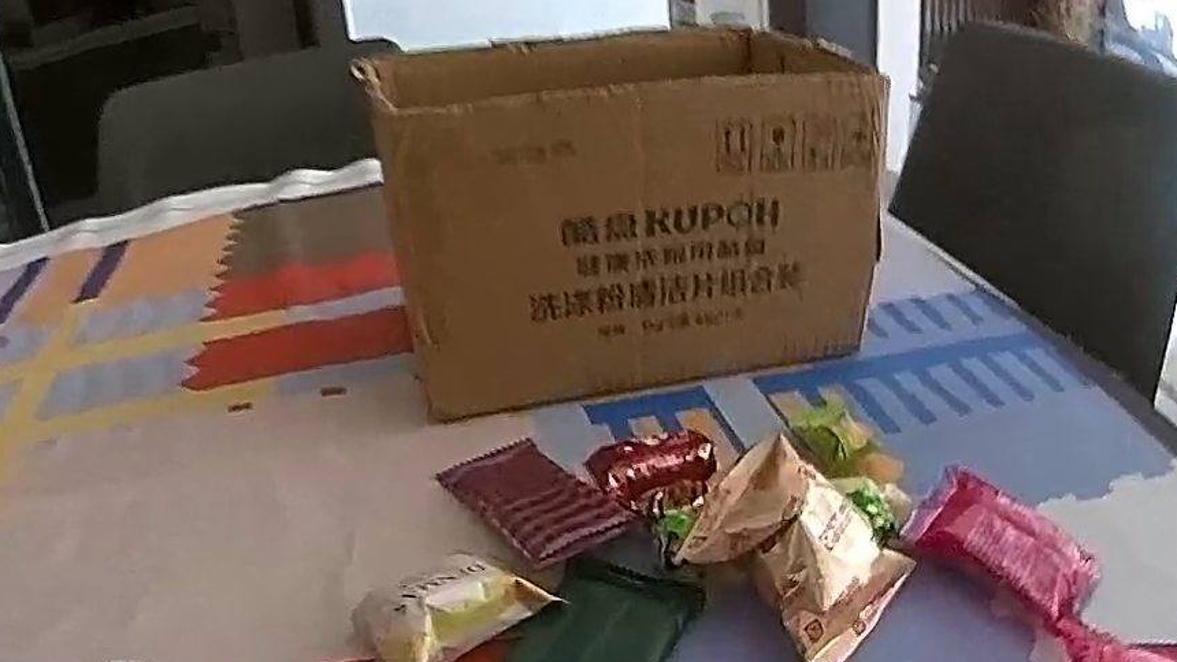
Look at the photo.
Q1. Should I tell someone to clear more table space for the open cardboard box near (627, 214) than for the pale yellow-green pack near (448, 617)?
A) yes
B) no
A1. A) yes

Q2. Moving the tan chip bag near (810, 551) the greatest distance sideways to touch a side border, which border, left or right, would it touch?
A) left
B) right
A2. A) left

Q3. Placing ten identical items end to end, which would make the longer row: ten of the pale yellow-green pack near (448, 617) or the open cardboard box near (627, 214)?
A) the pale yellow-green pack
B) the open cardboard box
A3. B) the open cardboard box

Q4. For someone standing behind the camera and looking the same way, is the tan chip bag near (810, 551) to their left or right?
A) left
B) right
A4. B) right

